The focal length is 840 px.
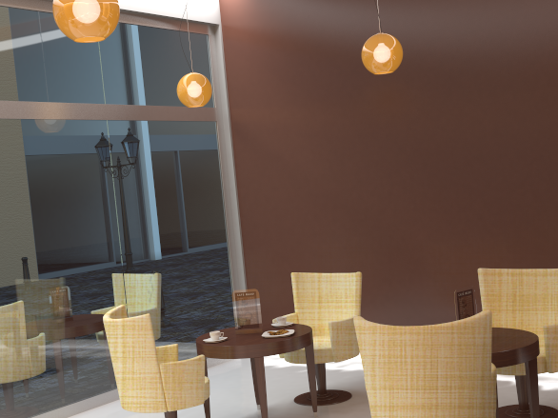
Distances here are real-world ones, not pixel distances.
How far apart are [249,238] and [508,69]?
128 inches

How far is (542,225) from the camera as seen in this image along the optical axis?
689cm

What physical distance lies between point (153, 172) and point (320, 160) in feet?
5.33

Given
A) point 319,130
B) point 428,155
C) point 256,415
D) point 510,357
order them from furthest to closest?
point 319,130 > point 428,155 > point 256,415 > point 510,357

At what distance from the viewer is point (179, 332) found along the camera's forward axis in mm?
8206

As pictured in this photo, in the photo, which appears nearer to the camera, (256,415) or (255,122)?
(256,415)

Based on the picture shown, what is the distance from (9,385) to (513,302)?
393 centimetres

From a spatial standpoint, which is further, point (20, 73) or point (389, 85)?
point (389, 85)

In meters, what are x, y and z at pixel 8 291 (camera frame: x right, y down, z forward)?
(-2.14, 0.65, 6.64)

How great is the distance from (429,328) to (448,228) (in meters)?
3.36

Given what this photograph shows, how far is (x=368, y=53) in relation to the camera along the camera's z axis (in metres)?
6.03

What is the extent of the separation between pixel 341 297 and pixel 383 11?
2.66 metres

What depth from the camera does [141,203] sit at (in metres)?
7.90

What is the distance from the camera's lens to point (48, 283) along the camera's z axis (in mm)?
6958

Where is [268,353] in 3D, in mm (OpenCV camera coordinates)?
(-77, 1013, 5878)

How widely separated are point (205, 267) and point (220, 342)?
2.56 meters

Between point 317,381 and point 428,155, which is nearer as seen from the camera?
point 317,381

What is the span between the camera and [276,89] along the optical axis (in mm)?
8556

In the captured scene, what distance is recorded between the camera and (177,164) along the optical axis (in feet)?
27.4

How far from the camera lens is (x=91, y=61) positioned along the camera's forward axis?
7518mm

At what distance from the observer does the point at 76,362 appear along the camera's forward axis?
7144 mm

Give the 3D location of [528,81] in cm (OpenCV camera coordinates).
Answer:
(201, -103, 688)

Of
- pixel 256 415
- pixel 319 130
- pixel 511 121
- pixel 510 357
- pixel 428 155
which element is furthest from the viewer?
pixel 319 130
